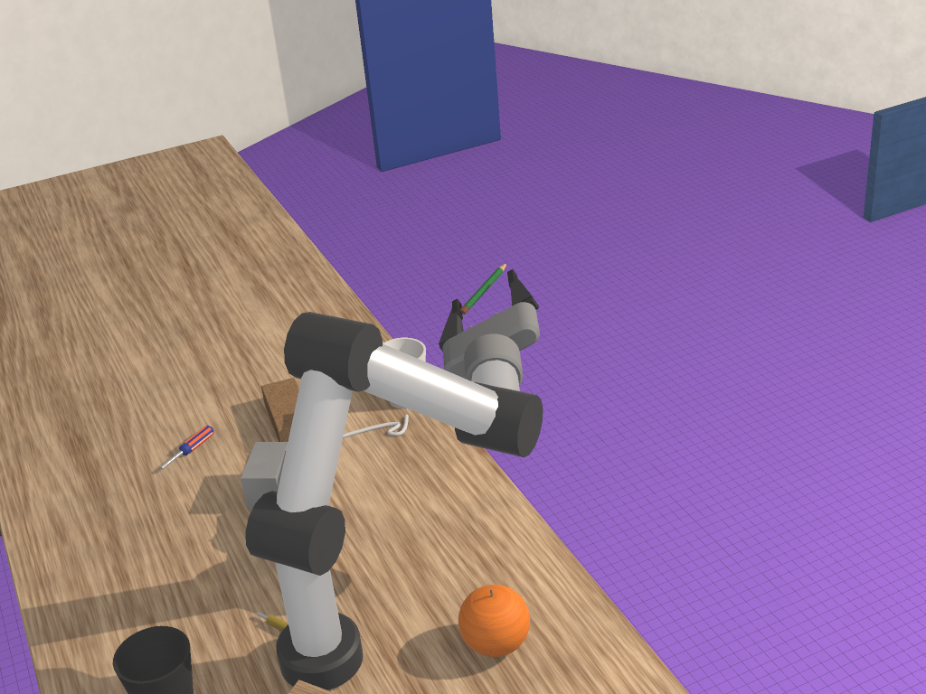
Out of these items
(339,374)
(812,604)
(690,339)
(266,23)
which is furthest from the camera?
(266,23)

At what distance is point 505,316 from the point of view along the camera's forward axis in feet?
4.69

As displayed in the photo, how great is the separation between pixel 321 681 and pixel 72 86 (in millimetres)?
3098

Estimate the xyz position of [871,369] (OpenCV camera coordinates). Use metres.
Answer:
(1.010, 0.055, 3.113)

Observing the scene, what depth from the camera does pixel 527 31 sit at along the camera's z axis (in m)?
5.18

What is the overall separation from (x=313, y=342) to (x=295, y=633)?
0.999 feet

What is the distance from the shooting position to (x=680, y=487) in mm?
2794

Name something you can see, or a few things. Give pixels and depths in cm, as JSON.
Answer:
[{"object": "block", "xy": [262, 470], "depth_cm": 152.7}, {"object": "plug", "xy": [274, 621], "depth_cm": 136.6}]

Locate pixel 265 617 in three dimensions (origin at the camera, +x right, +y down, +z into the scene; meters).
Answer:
(-0.216, 0.296, 1.377)

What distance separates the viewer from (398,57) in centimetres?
414.2

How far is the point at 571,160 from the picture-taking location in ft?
14.02

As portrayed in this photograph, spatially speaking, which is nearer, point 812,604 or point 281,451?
point 281,451

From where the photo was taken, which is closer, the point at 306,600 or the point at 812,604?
the point at 306,600

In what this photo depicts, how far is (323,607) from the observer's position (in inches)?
49.42

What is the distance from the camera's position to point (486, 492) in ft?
5.04

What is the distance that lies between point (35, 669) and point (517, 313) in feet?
2.13

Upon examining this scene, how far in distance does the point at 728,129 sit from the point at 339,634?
3426 mm

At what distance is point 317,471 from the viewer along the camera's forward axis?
1.21 metres
